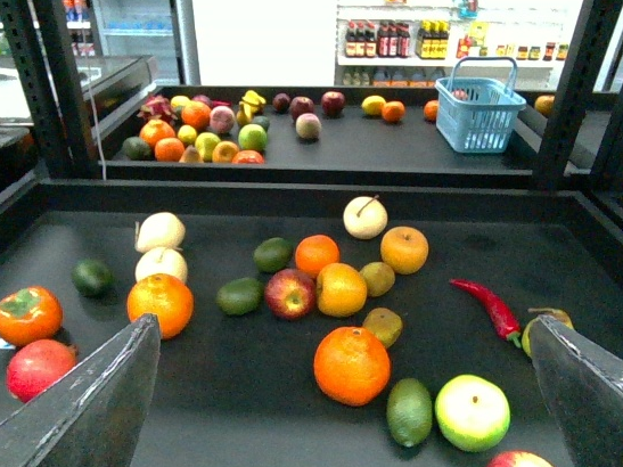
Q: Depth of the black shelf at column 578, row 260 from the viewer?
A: around 879 mm
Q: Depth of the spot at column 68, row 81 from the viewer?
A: around 917 mm
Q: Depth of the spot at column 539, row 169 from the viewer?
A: around 1044 mm
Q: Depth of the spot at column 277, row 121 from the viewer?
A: around 1582 mm
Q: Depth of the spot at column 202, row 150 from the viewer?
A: around 1202 mm
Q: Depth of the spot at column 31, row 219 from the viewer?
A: around 945 mm
